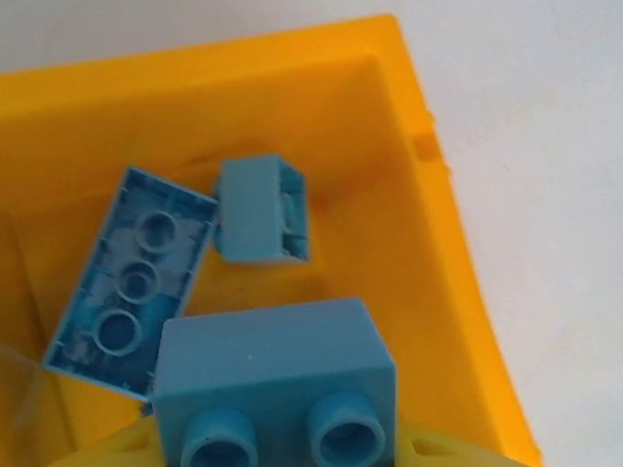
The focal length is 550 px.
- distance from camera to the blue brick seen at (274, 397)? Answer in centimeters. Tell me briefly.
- The camera sees the blue brick seen at (274, 397) at a depth of 6.9 centimeters.
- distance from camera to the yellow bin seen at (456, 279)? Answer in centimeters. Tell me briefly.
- The camera sees the yellow bin seen at (456, 279) at a depth of 13.3 centimeters.
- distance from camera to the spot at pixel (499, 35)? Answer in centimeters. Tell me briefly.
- The camera sees the spot at pixel (499, 35) at a depth of 24.3 centimeters.
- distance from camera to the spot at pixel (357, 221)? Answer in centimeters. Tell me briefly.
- The camera sees the spot at pixel (357, 221) at a depth of 16.6 centimeters.
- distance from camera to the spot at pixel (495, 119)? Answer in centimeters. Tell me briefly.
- The camera sees the spot at pixel (495, 119) at a depth of 23.6 centimeters.
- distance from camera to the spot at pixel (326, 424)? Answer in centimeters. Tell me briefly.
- The camera sees the spot at pixel (326, 424) at a depth of 6.7 centimeters.
